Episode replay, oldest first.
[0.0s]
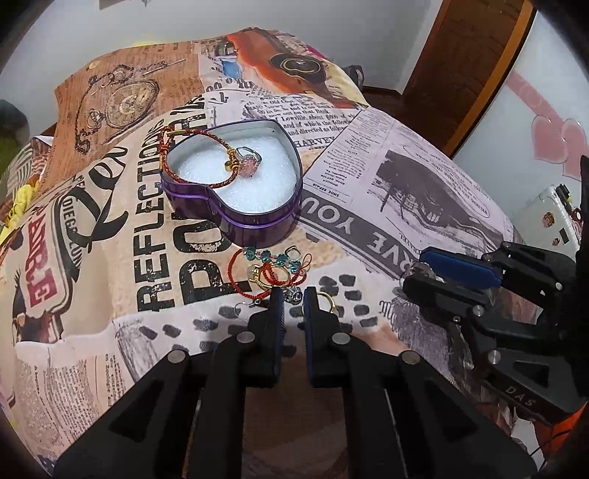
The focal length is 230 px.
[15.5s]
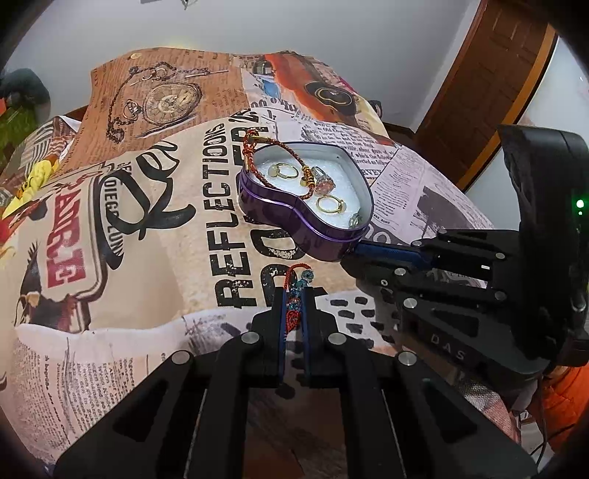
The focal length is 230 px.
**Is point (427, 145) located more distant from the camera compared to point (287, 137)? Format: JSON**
{"answer": true}

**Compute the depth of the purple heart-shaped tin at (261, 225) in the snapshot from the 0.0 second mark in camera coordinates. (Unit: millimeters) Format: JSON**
{"answer_mm": 127}

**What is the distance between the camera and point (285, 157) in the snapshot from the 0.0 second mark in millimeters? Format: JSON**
{"answer_mm": 160}

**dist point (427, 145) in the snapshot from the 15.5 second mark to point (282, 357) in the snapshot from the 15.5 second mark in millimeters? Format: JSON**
{"answer_mm": 2251}

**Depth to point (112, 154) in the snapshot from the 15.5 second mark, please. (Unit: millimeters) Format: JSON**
{"answer_mm": 285}

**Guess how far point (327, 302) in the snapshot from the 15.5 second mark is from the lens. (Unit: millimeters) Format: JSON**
{"answer_mm": 132}

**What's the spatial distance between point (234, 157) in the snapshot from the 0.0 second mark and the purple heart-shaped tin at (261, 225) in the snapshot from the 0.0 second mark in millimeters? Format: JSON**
{"answer_mm": 63}

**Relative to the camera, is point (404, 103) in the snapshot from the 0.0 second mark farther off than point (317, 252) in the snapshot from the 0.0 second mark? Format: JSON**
{"answer": true}

